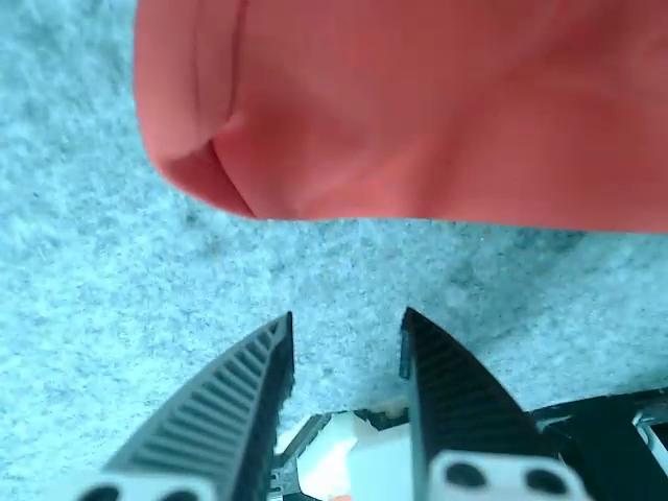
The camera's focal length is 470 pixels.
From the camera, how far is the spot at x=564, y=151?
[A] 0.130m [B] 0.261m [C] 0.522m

A

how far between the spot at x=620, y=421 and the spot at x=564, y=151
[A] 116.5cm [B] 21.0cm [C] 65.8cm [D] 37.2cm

B

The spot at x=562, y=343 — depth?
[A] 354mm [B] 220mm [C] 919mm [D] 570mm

B

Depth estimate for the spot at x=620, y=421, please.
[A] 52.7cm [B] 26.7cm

B

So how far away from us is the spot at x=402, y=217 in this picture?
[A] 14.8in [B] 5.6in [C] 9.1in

B

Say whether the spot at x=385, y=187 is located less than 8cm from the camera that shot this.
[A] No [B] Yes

A

